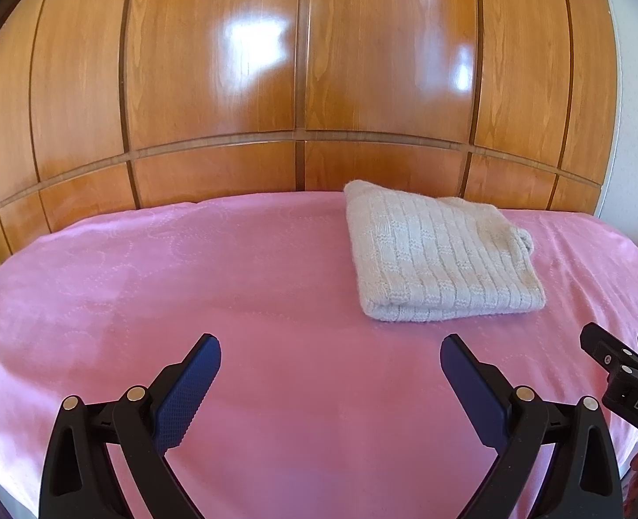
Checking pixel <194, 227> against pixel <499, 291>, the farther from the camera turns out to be pixel <194, 227>.
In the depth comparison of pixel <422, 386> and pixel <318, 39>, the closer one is pixel <422, 386>.
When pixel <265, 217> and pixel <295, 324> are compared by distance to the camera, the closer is pixel <295, 324>.
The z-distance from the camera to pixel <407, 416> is 18.7 centimetres.
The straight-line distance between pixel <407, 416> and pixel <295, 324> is 13.4 centimetres.
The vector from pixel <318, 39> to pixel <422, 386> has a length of 56.8 centimetres.
